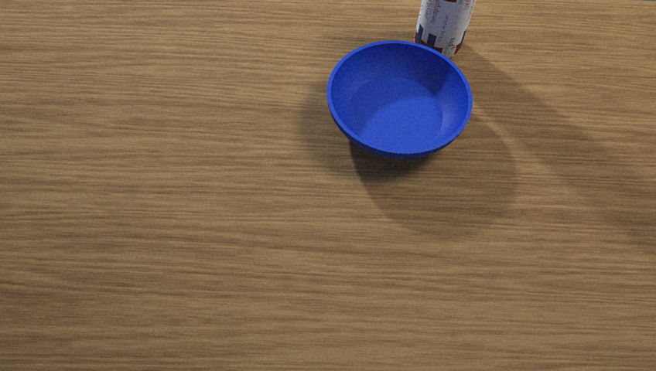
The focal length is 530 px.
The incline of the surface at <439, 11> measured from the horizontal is 90 deg.
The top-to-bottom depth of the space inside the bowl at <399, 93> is 31 millimeters.
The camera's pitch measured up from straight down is 31 deg.
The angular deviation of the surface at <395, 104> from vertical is 90 deg.
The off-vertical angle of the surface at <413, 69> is 44 deg.
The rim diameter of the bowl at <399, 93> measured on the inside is 134 millimeters.
